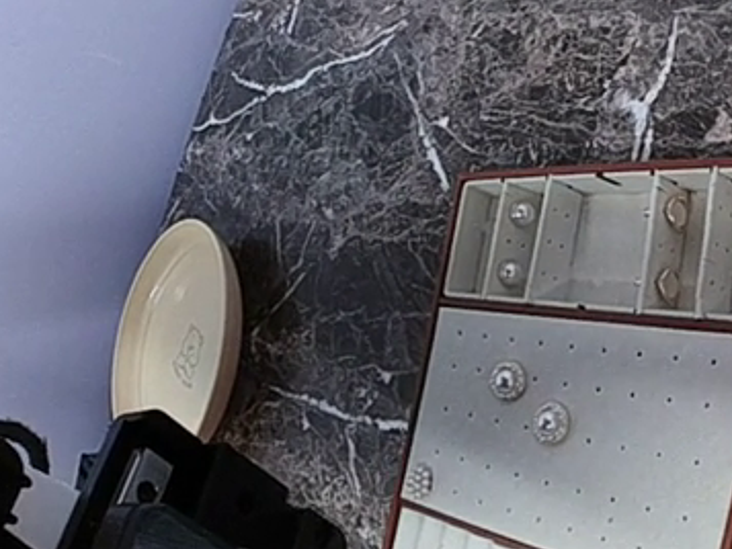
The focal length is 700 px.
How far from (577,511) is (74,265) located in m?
0.552

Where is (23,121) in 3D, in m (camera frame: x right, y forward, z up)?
(-0.320, 0.592, 0.141)

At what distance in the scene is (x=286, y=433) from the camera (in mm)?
416

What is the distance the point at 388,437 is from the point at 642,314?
0.523 feet

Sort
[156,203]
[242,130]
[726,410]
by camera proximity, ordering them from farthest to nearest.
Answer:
[156,203]
[242,130]
[726,410]

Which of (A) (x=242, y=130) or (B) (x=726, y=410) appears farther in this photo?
(A) (x=242, y=130)

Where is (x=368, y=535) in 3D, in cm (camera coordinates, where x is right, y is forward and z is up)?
(0.0, 34.2, -13.3)

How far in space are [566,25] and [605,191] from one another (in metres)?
0.103

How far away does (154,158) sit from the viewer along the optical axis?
0.675 meters

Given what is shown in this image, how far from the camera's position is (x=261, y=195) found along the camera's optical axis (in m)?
0.508

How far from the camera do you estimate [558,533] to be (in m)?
0.236

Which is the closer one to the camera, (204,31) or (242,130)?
(242,130)

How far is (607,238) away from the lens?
26.9cm

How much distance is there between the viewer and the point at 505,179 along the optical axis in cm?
29.9

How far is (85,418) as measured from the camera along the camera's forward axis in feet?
2.194

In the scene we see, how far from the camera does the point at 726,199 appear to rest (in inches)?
8.74

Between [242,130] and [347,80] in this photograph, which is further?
[242,130]

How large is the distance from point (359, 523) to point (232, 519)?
0.205 m

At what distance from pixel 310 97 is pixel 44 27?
11.94 inches

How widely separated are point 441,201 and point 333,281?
9.1 cm

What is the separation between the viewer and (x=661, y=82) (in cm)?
27.2

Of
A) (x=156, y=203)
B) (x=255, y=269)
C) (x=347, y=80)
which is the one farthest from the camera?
(x=156, y=203)

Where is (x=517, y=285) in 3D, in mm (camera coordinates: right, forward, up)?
(65, 295, -5)
